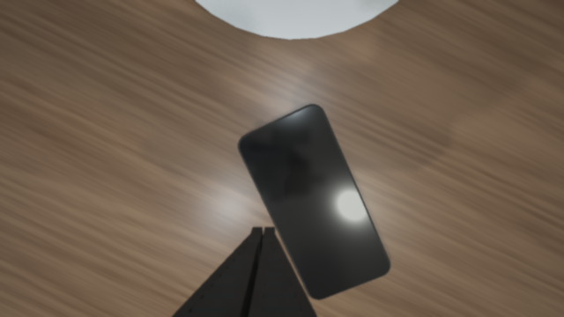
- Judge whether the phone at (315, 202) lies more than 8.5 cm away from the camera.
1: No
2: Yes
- 2
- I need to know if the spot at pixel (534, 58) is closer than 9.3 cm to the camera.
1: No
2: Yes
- 1
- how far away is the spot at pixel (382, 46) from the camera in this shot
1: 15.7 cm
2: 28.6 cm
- 1
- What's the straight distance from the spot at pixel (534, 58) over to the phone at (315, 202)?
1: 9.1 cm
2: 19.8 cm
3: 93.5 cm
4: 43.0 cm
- 2
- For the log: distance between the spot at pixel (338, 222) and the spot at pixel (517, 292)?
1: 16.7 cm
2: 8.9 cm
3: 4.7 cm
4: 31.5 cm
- 1
